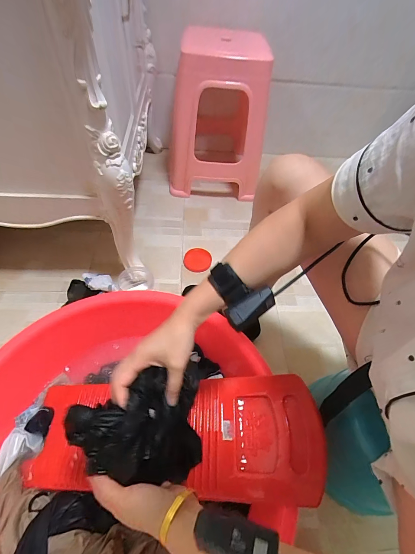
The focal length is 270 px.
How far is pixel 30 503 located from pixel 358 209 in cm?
68.9

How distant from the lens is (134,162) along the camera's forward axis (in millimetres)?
831

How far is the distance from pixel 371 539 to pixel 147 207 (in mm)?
1152

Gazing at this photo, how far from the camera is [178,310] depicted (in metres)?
0.379

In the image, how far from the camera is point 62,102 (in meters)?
0.482

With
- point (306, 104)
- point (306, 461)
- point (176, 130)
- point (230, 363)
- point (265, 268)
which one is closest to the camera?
point (265, 268)

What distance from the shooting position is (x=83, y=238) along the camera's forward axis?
3.221ft

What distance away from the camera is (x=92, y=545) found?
1.464ft

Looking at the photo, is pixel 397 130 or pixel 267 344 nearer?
pixel 397 130

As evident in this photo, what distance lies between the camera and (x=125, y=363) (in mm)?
358

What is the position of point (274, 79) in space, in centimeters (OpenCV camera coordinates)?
(28.7, -84.2, 117.3)

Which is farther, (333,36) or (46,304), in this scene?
(333,36)

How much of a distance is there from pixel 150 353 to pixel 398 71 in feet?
5.265

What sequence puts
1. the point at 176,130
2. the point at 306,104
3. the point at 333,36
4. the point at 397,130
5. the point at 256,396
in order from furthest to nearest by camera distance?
the point at 306,104 > the point at 333,36 > the point at 176,130 > the point at 256,396 > the point at 397,130

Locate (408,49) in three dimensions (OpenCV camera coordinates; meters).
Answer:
(0.846, -0.959, 1.158)

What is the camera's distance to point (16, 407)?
58.0 cm

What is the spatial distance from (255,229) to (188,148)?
80.7 cm

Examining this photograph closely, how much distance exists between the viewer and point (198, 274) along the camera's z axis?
0.905m

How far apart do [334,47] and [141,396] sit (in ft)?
4.905

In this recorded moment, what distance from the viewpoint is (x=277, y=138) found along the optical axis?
4.432 feet

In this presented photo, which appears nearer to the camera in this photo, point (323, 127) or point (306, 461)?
point (306, 461)

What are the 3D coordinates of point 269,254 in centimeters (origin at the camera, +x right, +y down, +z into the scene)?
(8.5, -3.1, 37.7)

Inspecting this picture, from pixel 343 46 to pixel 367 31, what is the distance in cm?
9.9
